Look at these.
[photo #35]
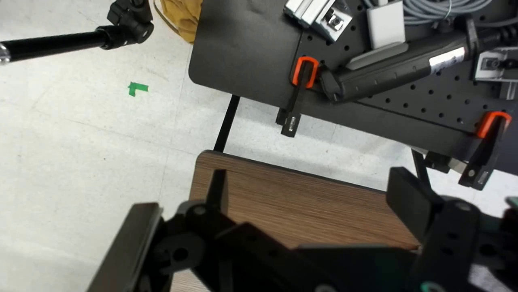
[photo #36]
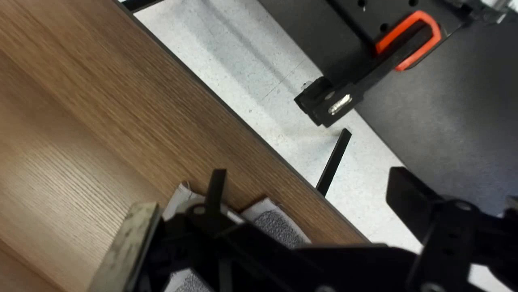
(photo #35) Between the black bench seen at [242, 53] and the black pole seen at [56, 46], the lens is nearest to the black pole.
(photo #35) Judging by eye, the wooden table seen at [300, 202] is 0.476 m from the camera.
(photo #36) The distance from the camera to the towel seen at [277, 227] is 0.290 m.
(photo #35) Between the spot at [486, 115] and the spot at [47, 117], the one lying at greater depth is the spot at [47, 117].
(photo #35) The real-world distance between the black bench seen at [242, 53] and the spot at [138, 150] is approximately 1.043 m.
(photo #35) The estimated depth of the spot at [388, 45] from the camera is 0.378 m.
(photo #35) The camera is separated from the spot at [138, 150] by 1.318 m.
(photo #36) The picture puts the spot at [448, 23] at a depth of 0.241 m.
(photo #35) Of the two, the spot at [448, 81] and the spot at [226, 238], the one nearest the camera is the spot at [226, 238].
